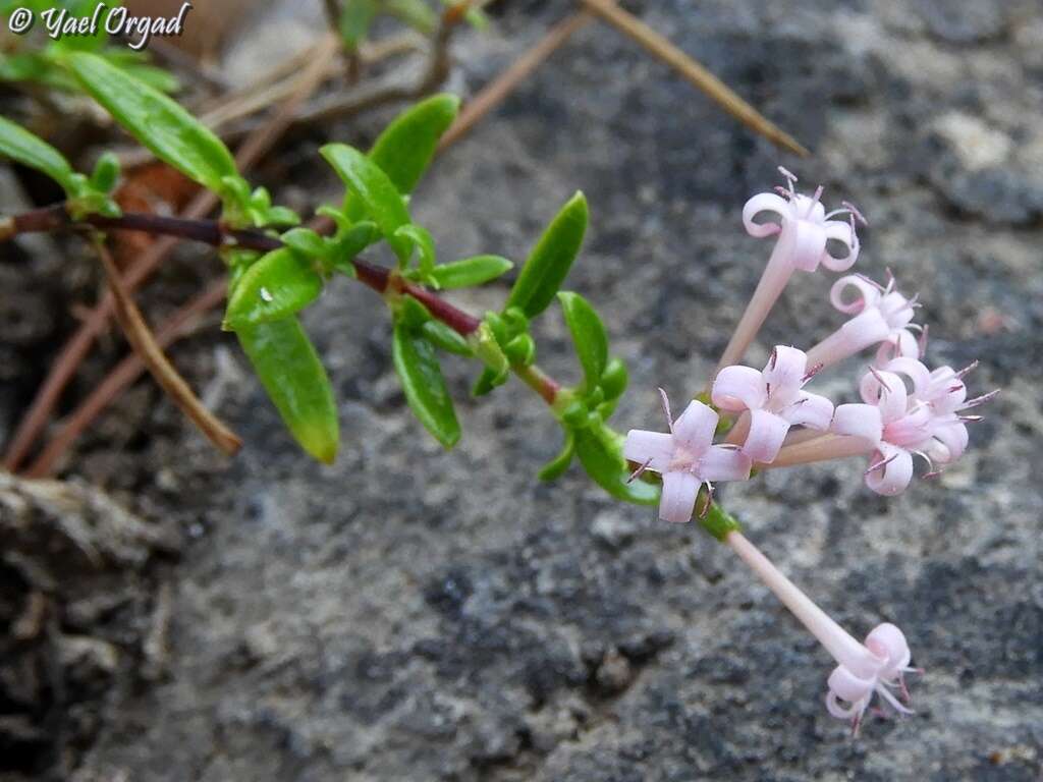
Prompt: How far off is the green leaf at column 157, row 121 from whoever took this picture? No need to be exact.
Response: 13 centimeters from the camera.

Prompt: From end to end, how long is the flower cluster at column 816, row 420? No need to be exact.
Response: About 3 centimeters.

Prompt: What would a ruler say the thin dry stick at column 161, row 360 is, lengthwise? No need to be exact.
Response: Best guess, 2 centimeters.

